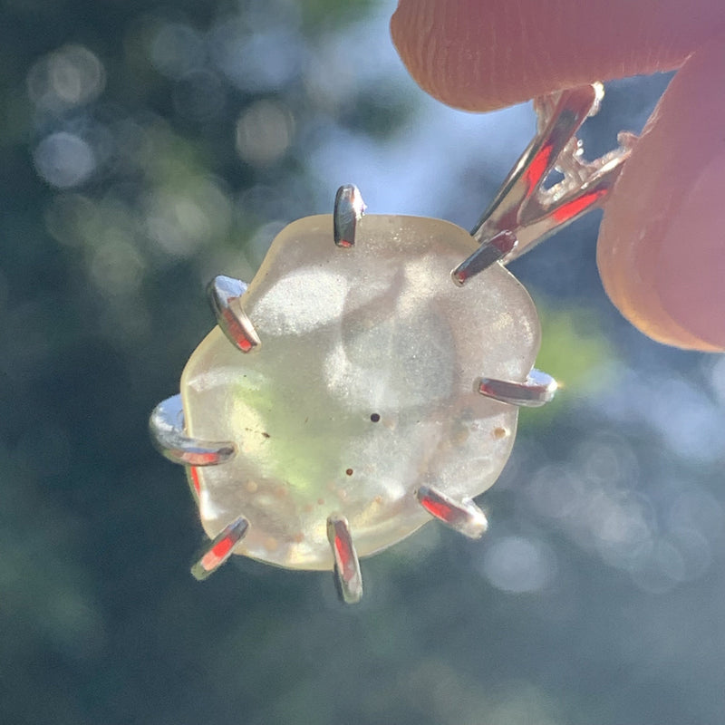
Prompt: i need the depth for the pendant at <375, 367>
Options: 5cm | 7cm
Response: 5cm

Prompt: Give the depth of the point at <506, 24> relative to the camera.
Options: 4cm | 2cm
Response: 4cm

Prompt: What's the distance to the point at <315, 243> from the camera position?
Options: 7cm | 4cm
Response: 4cm

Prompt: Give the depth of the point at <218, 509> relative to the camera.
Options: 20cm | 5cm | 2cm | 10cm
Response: 5cm

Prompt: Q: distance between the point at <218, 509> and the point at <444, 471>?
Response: 1cm

